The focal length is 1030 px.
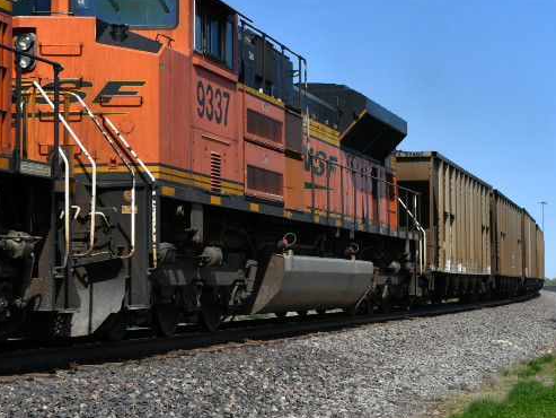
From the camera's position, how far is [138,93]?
1136 cm

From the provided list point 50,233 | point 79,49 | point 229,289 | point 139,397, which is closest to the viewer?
point 139,397

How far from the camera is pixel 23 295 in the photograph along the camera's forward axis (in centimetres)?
936

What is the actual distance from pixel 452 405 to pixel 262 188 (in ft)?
17.0

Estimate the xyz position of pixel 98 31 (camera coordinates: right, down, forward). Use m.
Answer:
(-2.03, -2.01, 11.48)

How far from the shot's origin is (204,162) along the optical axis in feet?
41.9

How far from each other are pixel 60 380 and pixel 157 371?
45.4 inches

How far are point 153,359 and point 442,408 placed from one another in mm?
2911

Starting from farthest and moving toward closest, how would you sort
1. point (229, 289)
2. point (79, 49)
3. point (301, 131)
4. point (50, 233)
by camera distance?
point (301, 131) → point (229, 289) → point (79, 49) → point (50, 233)

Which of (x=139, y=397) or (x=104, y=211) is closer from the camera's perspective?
(x=139, y=397)

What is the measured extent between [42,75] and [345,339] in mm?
5674

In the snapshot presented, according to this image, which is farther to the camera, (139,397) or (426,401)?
(426,401)

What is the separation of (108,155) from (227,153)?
2473 mm

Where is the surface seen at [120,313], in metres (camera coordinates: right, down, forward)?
(-1.77, 1.17, 11.53)

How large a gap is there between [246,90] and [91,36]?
3221 mm

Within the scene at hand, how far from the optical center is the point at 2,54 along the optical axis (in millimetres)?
9657

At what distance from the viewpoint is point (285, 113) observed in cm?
1595

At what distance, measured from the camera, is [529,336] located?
19.8 meters

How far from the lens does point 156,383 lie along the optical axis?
848 centimetres

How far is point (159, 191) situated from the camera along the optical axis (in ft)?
35.5

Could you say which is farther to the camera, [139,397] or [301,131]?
[301,131]

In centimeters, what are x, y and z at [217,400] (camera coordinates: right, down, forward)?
(-50, 156, 846)

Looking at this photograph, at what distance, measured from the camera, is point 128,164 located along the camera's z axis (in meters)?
10.8
